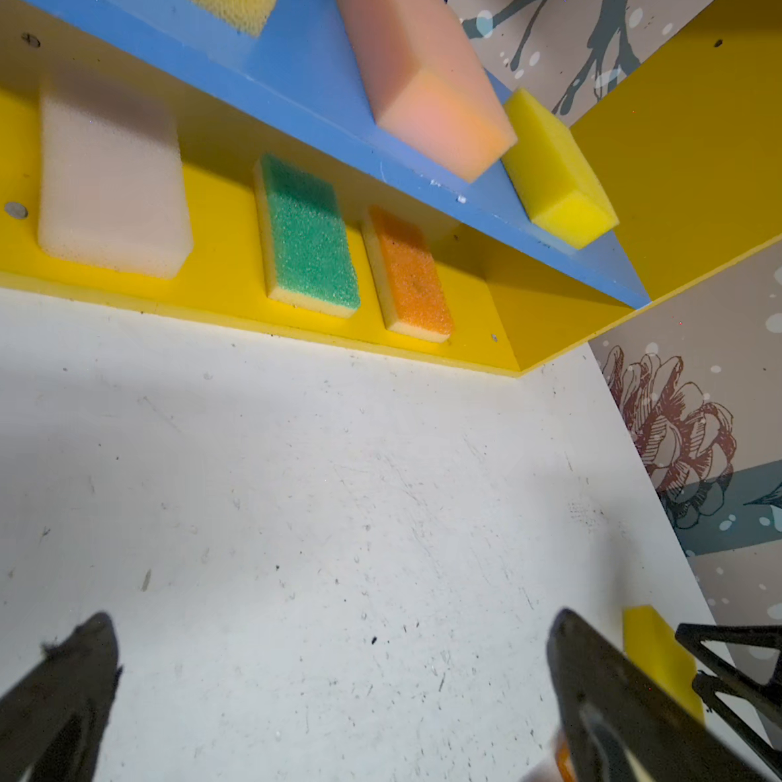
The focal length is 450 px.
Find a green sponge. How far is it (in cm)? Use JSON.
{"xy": [309, 265], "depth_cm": 31.3}
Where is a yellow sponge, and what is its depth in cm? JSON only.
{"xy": [568, 207], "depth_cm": 27.5}
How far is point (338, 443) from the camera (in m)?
0.303
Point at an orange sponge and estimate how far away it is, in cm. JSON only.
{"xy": [406, 276], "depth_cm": 38.4}
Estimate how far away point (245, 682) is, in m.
0.208
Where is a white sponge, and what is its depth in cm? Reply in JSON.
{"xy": [115, 221], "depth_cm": 22.5}
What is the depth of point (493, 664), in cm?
30.4
